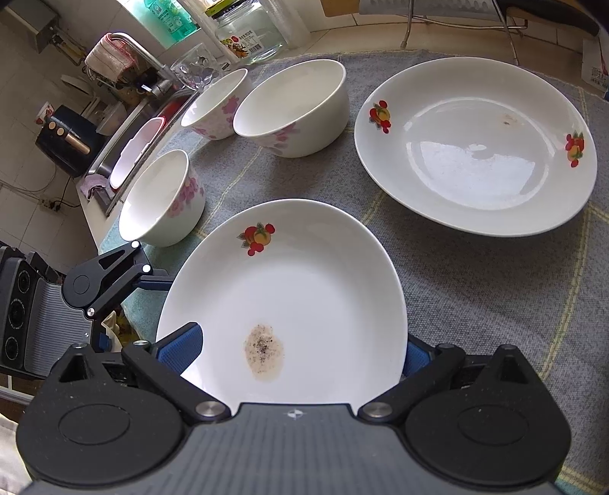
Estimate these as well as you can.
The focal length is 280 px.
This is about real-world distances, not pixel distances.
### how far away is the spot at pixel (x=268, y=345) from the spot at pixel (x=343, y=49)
around 39.2 cm

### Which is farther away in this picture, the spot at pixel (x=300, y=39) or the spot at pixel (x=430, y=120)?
the spot at pixel (x=300, y=39)

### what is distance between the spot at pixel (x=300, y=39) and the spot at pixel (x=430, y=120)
around 34.4 cm

